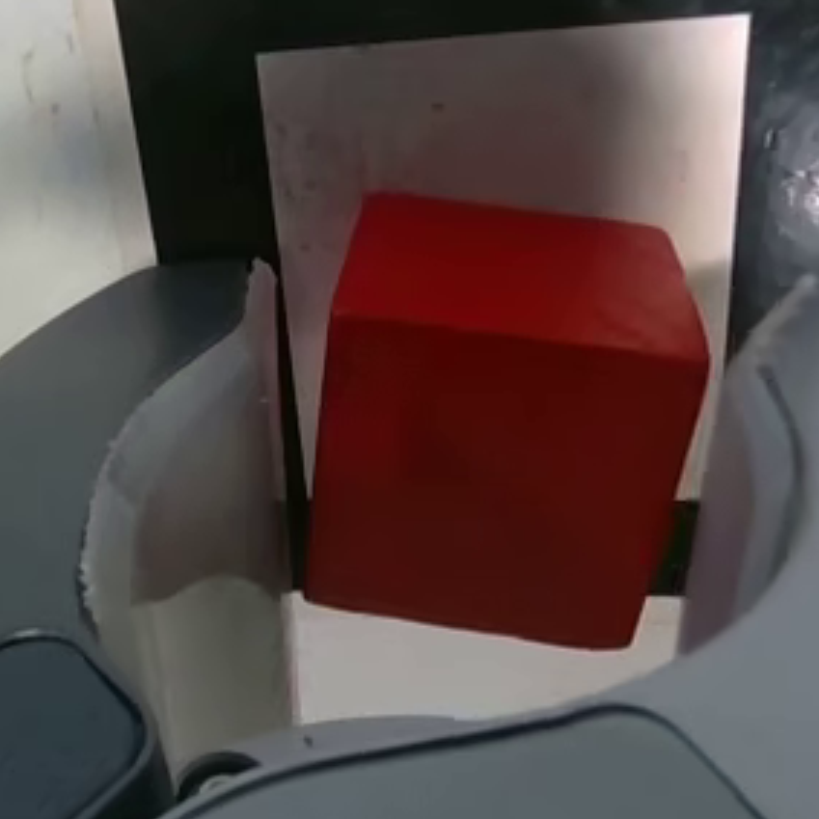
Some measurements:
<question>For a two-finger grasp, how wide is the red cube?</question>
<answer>I'd estimate 0.039m.</answer>
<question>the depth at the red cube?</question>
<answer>0.119m from the camera.</answer>
